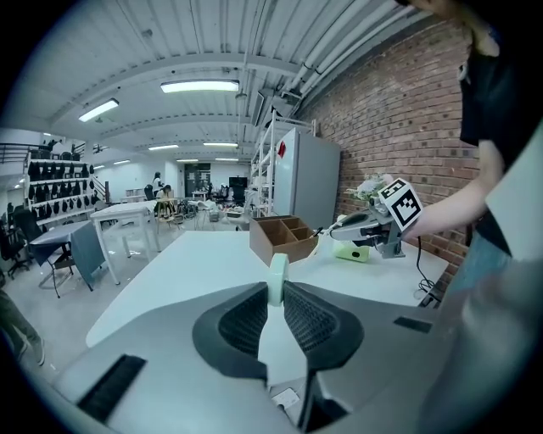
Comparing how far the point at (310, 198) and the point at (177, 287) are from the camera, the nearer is the point at (177, 287).
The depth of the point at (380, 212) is twenty-two centimetres.
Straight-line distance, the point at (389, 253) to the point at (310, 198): one hundred three centimetres.
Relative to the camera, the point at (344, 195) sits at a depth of one hundred twenty-seven centimetres.
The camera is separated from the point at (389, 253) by twenty-two centimetres.
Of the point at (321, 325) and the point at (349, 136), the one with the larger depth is the point at (349, 136).
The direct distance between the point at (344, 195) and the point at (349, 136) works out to sixty-five centimetres.
